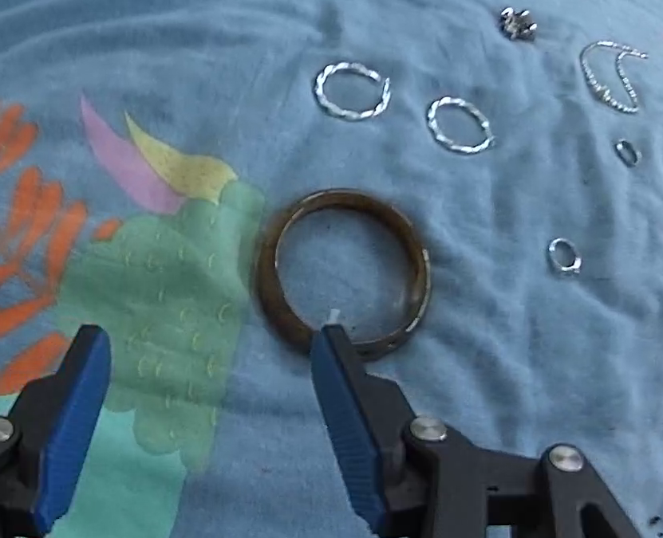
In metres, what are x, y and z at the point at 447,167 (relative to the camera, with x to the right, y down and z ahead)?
(0.062, -0.050, 0.247)

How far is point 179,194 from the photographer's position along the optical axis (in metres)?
0.203

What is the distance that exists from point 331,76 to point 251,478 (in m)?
0.204

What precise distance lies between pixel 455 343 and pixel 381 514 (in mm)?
140

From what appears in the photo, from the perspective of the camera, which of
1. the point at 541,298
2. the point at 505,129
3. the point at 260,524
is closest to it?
the point at 260,524

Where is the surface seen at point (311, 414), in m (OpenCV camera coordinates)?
(-0.006, 0.054, 0.178)

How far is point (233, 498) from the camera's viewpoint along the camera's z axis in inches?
6.19

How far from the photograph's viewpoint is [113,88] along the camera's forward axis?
0.719 feet

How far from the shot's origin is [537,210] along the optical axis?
0.248 m

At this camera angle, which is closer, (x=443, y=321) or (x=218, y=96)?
(x=443, y=321)

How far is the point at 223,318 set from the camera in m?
0.186

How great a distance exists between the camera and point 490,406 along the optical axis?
0.645 feet

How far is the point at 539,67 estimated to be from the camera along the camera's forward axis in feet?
1.025

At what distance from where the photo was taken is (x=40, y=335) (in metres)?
0.165

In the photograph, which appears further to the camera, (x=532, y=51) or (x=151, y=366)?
(x=532, y=51)

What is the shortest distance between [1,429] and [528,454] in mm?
195

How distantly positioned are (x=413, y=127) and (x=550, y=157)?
9.0 cm

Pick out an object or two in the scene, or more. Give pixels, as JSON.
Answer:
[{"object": "dark brown bangle", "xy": [341, 272]}, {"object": "silver chain", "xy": [609, 73]}]
